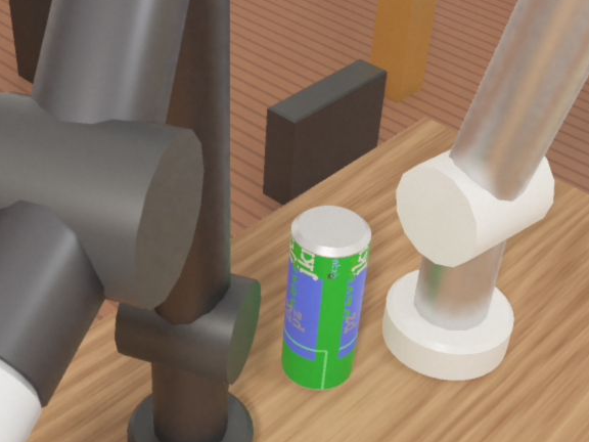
Q: Find the distance between the can seen at (x=324, y=296) and the camera.
(A) 24.4 cm
(B) 39.9 cm
(C) 65.2 cm
A: C
Q: Estimate, in the real 3D scene, the distance from the can seen at (x=324, y=296) to pixel (x=120, y=162).
(A) 20.2 cm
(B) 35.9 cm
(C) 11.4 cm
A: B
Q: For pixel (x=319, y=376) and pixel (x=72, y=316), which is farther from the camera?
(A) pixel (x=319, y=376)
(B) pixel (x=72, y=316)
A: A
Q: Tell me if pixel (x=462, y=273) is farther away than pixel (x=104, y=259).
(A) Yes
(B) No
A: A
Q: For this image, determine the depth of pixel (x=120, y=162).
(A) 30.8 cm
(B) 49.9 cm
A: A
